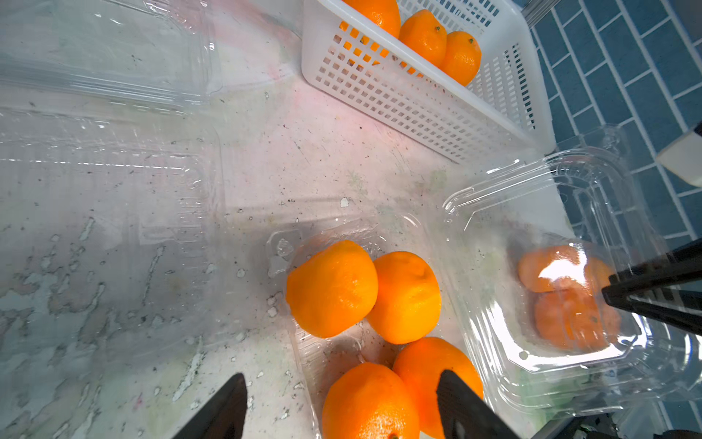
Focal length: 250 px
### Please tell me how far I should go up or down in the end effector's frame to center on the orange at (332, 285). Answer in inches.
0.8 in down.

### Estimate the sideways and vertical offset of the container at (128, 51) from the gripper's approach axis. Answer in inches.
7.3 in left; 4.9 in up.

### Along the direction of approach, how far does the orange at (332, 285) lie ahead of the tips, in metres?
0.076 m.

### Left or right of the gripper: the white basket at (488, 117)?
Right.

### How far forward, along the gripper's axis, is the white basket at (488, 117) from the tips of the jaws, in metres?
0.249 m.

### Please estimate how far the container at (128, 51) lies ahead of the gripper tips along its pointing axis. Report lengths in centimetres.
19.6 cm.

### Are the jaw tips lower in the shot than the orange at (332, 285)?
Yes.

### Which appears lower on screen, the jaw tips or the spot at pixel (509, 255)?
The jaw tips.

